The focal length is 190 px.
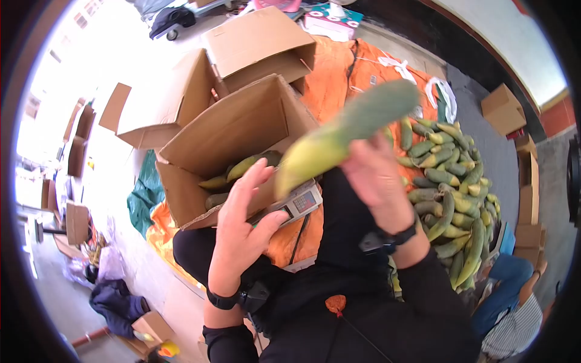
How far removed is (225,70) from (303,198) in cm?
53.9

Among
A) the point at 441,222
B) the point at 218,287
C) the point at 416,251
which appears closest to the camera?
the point at 218,287

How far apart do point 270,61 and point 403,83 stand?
2.283 ft

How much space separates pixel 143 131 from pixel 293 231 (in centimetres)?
81.4

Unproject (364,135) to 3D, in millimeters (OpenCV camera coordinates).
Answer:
(74, -52, 199)

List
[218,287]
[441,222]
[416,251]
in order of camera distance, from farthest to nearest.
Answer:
[441,222], [416,251], [218,287]

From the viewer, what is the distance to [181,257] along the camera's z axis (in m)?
0.34

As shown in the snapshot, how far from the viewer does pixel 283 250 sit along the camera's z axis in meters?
0.73

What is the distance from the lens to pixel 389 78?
918mm

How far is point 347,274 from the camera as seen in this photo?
1.201 ft

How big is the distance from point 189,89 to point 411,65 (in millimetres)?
1428

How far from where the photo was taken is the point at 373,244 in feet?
0.81

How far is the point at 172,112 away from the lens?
0.43 metres

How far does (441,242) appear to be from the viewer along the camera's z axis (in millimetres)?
609

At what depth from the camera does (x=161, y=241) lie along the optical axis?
0.75 m

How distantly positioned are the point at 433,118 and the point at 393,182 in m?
1.02

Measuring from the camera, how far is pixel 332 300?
0.868 ft

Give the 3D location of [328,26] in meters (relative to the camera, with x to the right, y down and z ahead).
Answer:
(0.190, -1.023, 0.901)

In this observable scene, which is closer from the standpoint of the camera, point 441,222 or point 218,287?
point 218,287

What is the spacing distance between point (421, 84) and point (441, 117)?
269mm

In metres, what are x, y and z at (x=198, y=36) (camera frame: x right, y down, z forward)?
(-0.743, -1.067, 0.909)

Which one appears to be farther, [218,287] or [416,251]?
[416,251]
